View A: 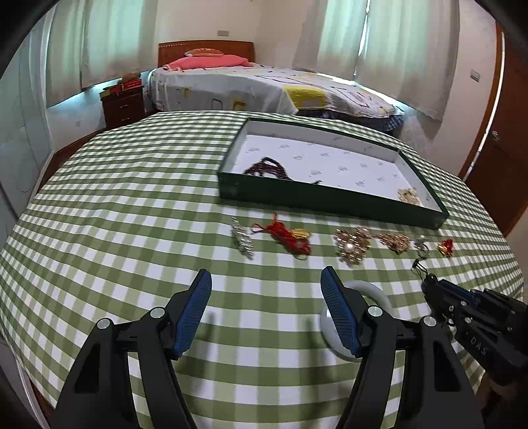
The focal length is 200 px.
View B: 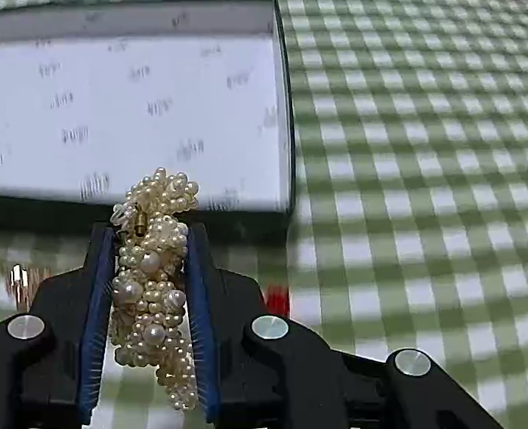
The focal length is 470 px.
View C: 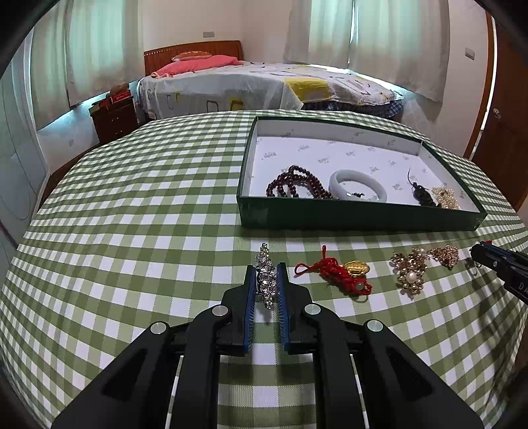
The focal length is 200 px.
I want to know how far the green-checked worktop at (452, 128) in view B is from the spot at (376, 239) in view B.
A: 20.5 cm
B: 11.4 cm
B: 11.4 cm
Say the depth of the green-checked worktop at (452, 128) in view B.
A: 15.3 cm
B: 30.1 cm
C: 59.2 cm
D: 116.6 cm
B: 30.1 cm
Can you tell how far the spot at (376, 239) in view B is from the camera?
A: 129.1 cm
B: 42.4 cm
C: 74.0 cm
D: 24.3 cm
D: 24.3 cm
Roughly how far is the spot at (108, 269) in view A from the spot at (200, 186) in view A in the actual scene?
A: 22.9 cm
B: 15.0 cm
B: 15.0 cm
